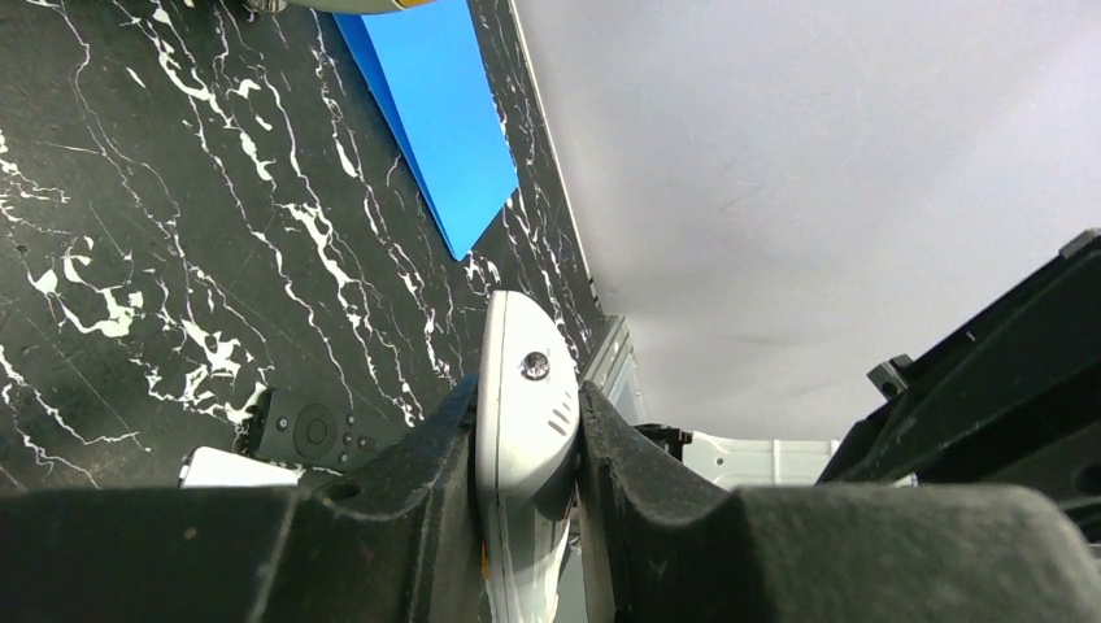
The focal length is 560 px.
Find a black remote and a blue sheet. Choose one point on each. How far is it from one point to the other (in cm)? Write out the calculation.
Black remote: pixel (310, 435), depth ~ 32.4 cm
Blue sheet: pixel (414, 46), depth ~ 43.6 cm
Gap in the image plane ~ 28.3 cm
Depth gap = 43.6 - 32.4 = 11.2 cm
Distance = sqrt(gap in the image plane**2 + depth gap**2) = sqrt(28.3**2 + 11.2**2) = 30.4 cm
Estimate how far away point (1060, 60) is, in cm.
52.9
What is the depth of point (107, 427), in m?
0.24
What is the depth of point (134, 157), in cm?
26.4
